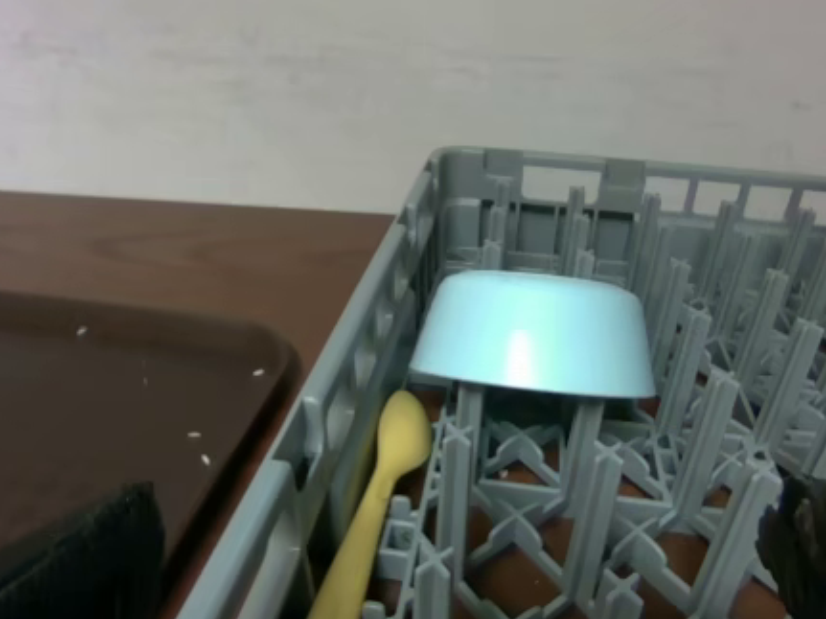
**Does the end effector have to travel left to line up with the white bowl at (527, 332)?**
no

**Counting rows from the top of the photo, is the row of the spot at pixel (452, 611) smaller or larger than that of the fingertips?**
larger

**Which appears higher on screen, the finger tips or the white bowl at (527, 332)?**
the white bowl at (527, 332)

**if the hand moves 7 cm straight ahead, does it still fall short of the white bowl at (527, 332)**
yes

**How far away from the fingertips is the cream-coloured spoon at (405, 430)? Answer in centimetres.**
21.0 cm

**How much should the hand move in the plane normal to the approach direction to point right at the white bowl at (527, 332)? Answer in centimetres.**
2.8 cm right and 4.5 cm down

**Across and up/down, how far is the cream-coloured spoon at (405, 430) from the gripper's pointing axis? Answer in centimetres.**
2.6 cm left and 11.0 cm down

